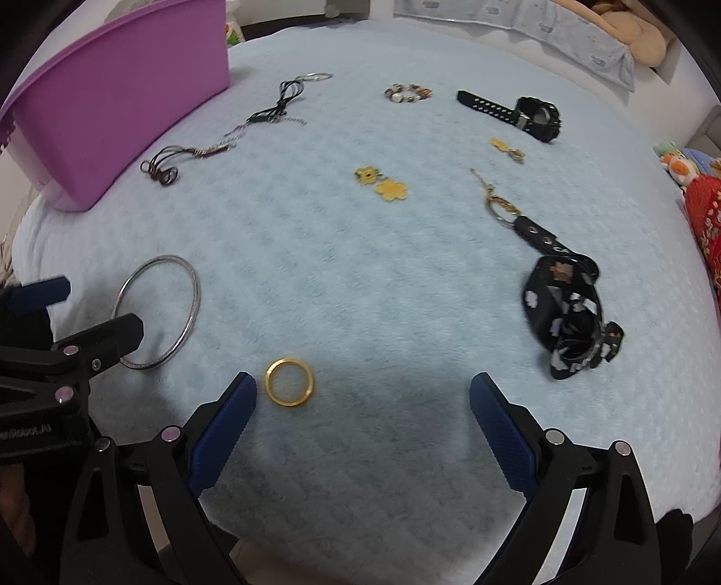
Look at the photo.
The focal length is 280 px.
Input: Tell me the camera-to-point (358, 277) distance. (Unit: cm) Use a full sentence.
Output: Point (358, 277) appears at a camera distance of 14.0cm.
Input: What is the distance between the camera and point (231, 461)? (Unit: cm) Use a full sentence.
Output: Point (231, 461) has a depth from the camera of 10.1cm.
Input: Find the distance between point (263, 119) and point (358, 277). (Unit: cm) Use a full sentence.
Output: Point (358, 277) lies at a distance from point (263, 119) of about 20.9cm.
